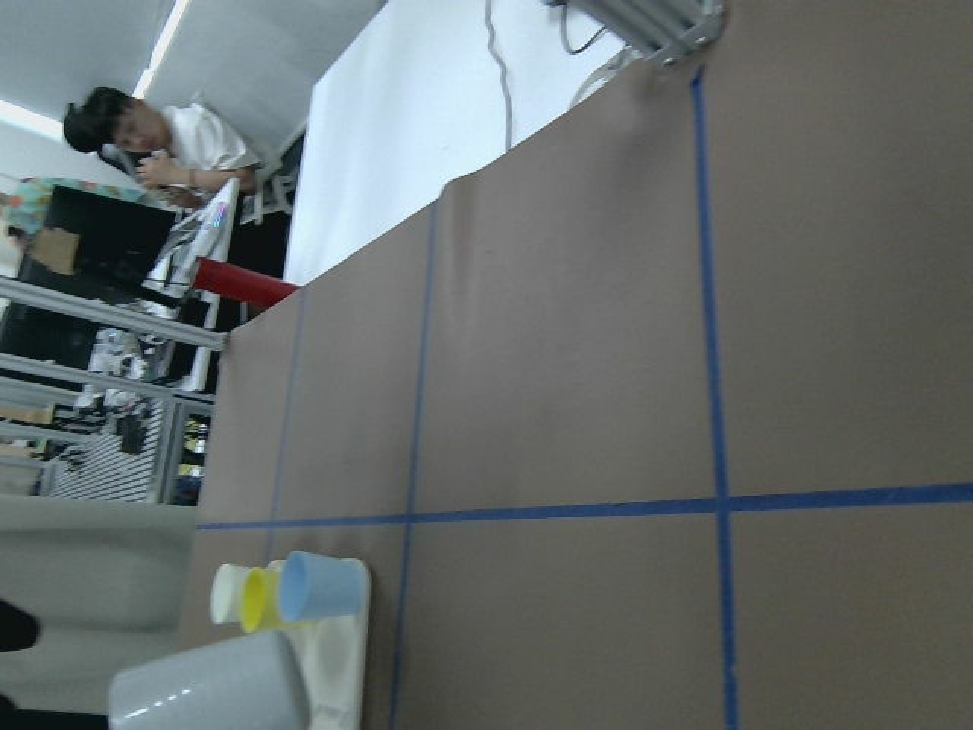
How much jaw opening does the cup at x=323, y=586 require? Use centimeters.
6.4 centimeters
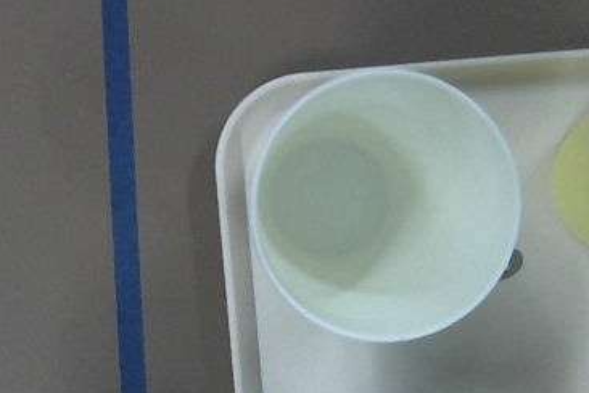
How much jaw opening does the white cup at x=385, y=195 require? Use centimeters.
8.7 centimeters
